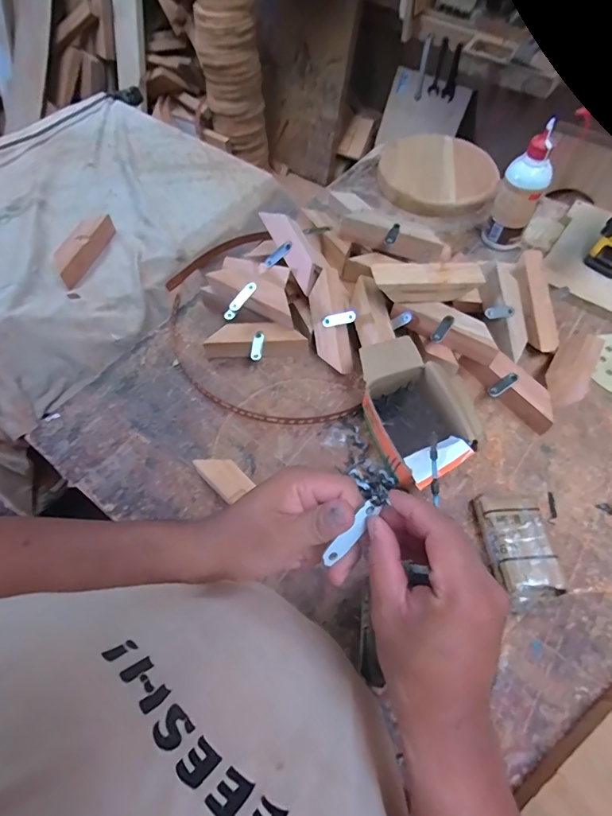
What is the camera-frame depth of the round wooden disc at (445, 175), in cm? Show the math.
Edges: (377, 175), (500, 175)
Real span across the view ≈ 25.0 cm
Span in the image = 500 - 377 = 123 px
Focal length ≈ 450 px
Depth = focal length * real span / span in the image = 450 * 25.0 / 123 = 91.5 cm
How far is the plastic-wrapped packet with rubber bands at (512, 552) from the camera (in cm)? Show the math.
Edges: (483, 494), (524, 606)
Real span across the view ≈ 14.4 cm
Span in the image = sqrt((524 - 483)^2 + (606 - 494)^2) = 119 px
Depth = focal length * real span / span in the image = 450 * 14.4 / 119 = 54.5 cm
